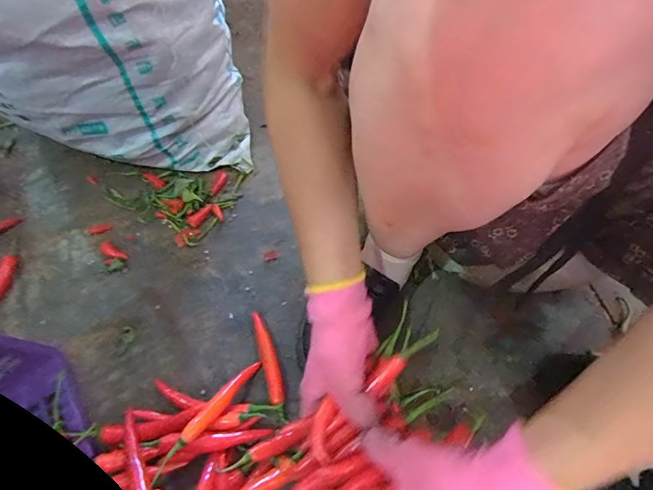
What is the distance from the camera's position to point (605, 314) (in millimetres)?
556

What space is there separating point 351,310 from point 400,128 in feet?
0.68

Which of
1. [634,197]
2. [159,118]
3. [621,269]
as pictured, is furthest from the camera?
[159,118]

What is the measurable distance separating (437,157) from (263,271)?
1.289 ft

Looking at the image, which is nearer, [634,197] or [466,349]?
[634,197]

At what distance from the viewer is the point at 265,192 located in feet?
2.13

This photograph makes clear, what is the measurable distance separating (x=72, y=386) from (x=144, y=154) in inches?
13.25

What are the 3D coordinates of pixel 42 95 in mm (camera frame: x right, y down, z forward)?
(-359, -189, 517)

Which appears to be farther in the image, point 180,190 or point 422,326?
point 180,190

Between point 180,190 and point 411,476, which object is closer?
point 411,476

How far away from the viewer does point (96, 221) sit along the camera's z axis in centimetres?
61.8

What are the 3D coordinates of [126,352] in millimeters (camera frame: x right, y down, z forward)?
(-247, 133, 508)

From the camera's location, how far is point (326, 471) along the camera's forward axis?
1.131 feet

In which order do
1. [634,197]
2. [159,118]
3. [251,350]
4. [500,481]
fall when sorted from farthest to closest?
1. [159,118]
2. [251,350]
3. [634,197]
4. [500,481]

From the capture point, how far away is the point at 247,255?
58.4cm

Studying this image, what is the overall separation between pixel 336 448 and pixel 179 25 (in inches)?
20.45

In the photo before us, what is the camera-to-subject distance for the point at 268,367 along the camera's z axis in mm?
499

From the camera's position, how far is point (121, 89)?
53.4 cm

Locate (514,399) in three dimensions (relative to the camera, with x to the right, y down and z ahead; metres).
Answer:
(0.225, 0.184, 0.493)

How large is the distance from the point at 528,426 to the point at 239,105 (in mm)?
618

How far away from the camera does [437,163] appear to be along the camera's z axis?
224 mm

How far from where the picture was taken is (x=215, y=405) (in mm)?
440

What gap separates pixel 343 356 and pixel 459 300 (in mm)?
256
